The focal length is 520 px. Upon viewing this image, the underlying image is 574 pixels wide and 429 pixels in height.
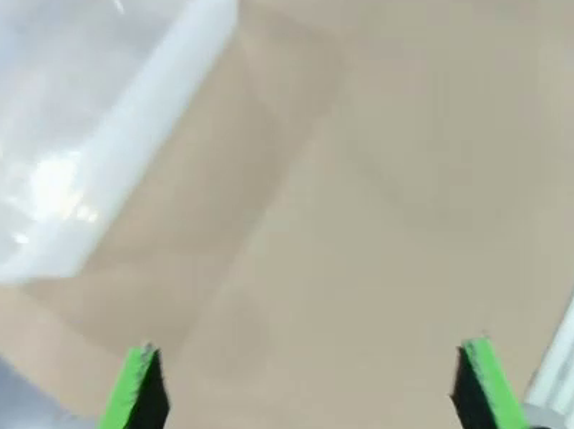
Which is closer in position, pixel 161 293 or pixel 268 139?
pixel 161 293

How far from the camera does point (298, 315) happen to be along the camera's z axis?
1.322ft

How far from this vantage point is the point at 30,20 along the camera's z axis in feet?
1.452

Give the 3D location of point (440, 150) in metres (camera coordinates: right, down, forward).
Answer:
(0.132, -0.057, 0.436)

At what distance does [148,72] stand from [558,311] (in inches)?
14.76

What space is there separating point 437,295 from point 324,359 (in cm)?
10.5

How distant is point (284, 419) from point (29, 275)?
21.9 cm

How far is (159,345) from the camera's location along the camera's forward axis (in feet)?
1.317

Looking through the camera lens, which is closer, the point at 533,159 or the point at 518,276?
the point at 518,276

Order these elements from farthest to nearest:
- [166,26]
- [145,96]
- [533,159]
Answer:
1. [166,26]
2. [533,159]
3. [145,96]

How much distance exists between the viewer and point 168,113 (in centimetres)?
41.8

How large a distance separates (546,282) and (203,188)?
11.90 inches

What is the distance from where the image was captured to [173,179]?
439 mm

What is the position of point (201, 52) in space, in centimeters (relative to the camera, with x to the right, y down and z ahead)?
(-7.1, -13.5, 41.1)

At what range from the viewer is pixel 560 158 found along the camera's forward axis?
1.413 ft

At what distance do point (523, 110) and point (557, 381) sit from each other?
306mm

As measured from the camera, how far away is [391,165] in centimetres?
43.3

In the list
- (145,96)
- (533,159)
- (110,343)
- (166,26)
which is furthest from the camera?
(166,26)

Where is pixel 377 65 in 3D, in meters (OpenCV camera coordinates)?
(0.081, -0.139, 0.461)

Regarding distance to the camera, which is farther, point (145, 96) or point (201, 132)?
point (201, 132)

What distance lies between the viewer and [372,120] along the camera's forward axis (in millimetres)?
446

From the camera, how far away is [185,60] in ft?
1.256

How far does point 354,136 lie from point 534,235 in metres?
0.179
